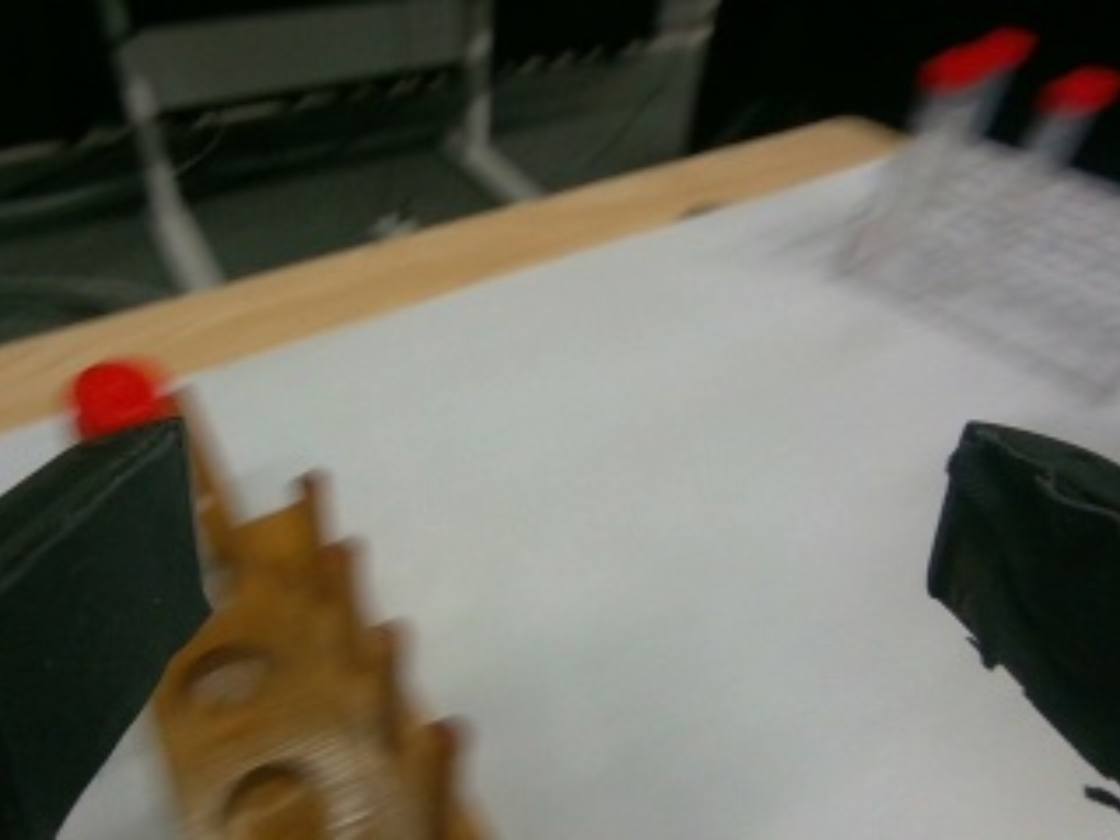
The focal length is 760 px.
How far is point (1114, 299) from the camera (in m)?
0.361
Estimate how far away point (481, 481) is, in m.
0.328
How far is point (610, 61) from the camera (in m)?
2.508
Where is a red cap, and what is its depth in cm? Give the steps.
Pixel: (120, 397)
Edge pixels: (78, 405), (159, 382)
Apparent span = sqrt((159 - 78)^2 + (405 - 382)^2) = 84 px
Real span: about 1.7 cm
Depth = focal length * real span / apparent span = 760 * 1.7 / 84 = 15.4 cm
